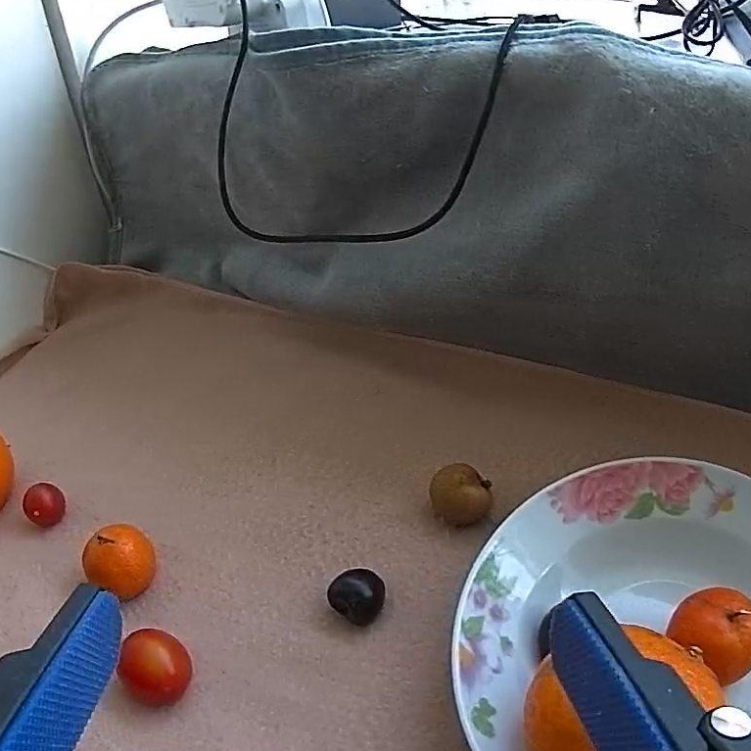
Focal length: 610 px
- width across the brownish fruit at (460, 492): 2.9 cm.
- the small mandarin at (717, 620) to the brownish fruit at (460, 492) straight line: 12.7 cm.
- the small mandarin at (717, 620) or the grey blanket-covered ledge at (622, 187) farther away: The grey blanket-covered ledge.
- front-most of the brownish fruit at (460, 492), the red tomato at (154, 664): The red tomato.
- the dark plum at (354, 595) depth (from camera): 24.3 cm.
